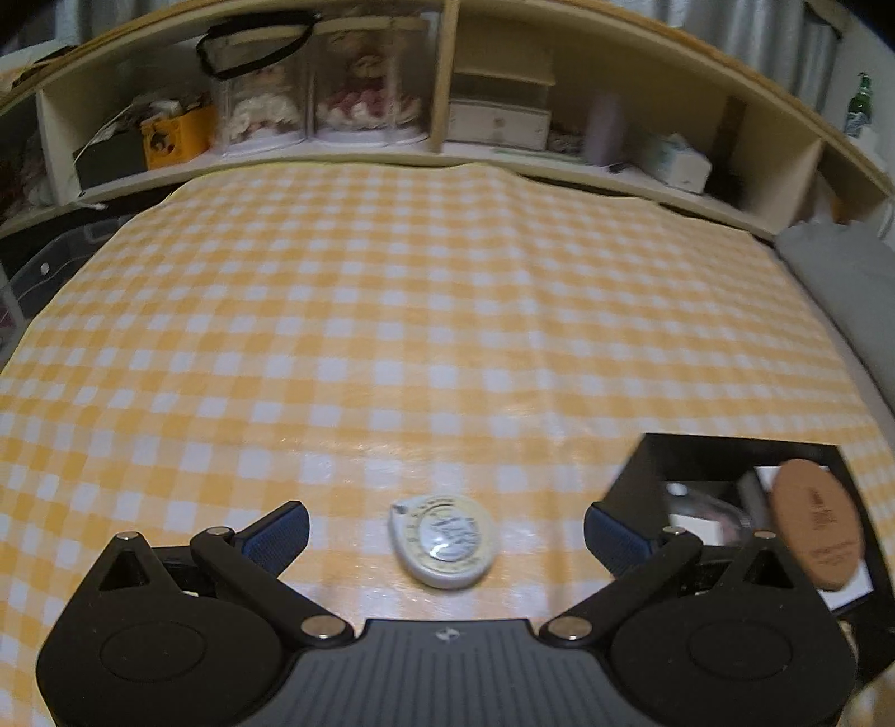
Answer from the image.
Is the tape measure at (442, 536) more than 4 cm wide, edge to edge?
yes
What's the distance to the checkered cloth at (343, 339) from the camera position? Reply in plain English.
It's 30.1 cm away.
